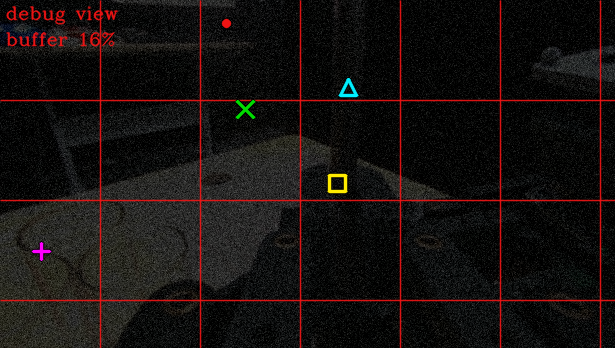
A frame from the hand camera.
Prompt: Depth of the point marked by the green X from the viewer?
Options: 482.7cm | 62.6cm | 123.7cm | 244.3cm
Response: 244.3cm

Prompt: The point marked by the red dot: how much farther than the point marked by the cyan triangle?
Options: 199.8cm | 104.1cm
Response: 199.8cm

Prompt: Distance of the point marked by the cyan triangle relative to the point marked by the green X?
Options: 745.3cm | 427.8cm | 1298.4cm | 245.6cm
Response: 245.6cm

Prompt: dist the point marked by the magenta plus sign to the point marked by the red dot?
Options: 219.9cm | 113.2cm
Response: 219.9cm

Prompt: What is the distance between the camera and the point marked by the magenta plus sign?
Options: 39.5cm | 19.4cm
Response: 19.4cm

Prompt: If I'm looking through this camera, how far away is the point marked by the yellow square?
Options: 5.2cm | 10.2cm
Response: 10.2cm

